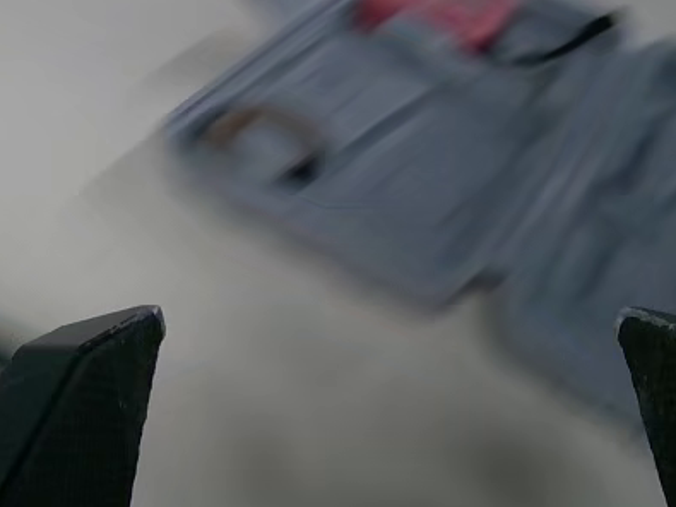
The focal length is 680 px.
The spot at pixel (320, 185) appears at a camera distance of two hundred thirty-five millimetres.
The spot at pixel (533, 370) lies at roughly two hundred four millimetres from the camera.
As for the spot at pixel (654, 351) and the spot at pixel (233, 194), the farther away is the spot at pixel (233, 194).
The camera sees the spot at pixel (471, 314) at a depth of two hundred fourteen millimetres.
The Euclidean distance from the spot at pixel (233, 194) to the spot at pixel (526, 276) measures ninety-seven millimetres.
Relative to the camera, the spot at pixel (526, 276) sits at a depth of two hundred nine millimetres.
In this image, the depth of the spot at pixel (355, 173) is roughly two hundred forty-two millimetres.
